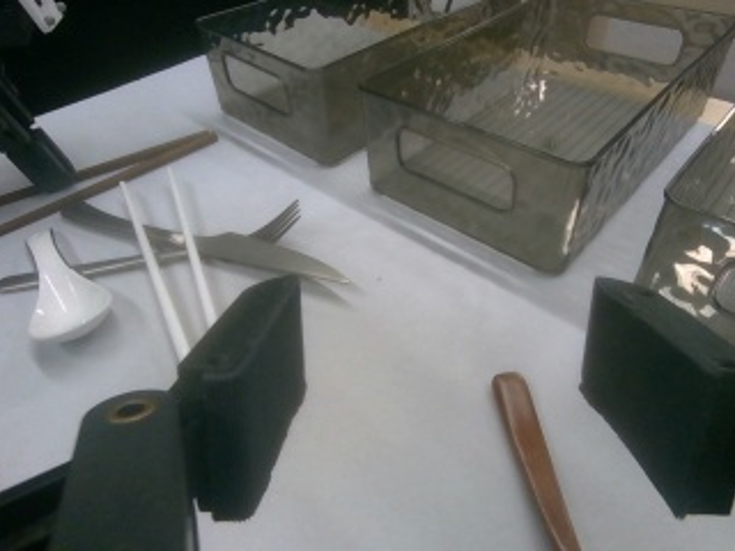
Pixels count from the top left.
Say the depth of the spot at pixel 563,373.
23.8 cm.
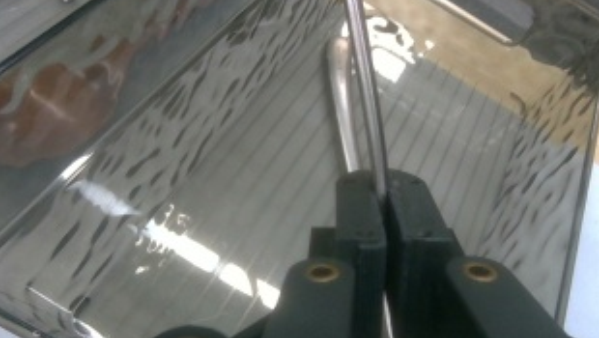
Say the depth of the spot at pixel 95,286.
18.2 cm.
